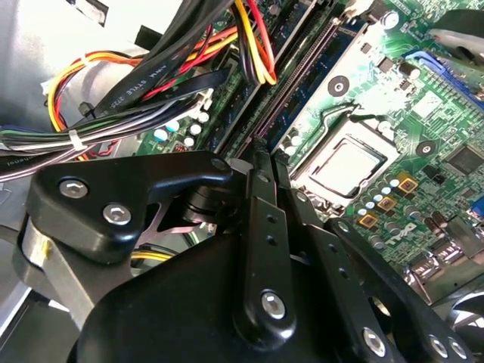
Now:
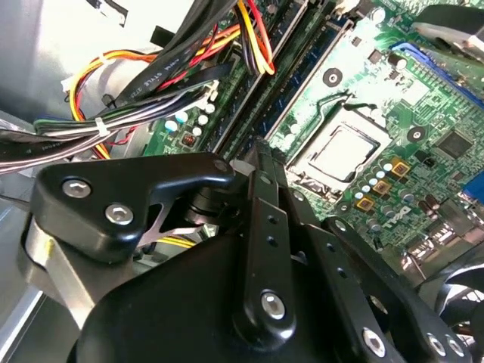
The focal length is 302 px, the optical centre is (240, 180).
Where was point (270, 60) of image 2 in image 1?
[271, 68]
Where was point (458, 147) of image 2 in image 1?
[470, 162]
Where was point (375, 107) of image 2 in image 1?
[383, 118]
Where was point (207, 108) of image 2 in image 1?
[200, 117]
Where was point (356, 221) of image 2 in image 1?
hidden
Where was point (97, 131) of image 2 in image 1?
[72, 146]
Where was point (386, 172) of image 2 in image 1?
[392, 188]
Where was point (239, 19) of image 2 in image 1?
[236, 20]
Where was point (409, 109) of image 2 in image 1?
[420, 122]
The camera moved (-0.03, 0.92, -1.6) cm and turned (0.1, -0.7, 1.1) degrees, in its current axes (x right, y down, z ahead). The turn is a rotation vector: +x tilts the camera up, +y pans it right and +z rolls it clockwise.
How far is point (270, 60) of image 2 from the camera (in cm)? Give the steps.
In image 1: (271, 68)
Lens distortion: small
Corrected for the turn = (271, 68) rotated by (-0.1, 0.7, -1.1) degrees = (273, 68)
Parallax in y = 68 - 60 = 8 px, too small to triangulate
Depth by eye: about 11.6 cm
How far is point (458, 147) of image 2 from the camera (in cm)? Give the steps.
In image 1: (470, 162)
Lens distortion: small
Corrected for the turn = (470, 162) rotated by (-0.1, 0.7, -1.1) degrees = (475, 158)
Parallax in x = 475 - 458 = 17 px
Pixels from centre = 475 - 240 = 235 px
Depth = (focal length * move right - pixels from centre * move ahead) / parallax = (302 * (-0.03) - 235 * (-1.6)) / 17 = (-9.06 - (-376)) / 17 = 366.94 / 17 = 21.6 cm
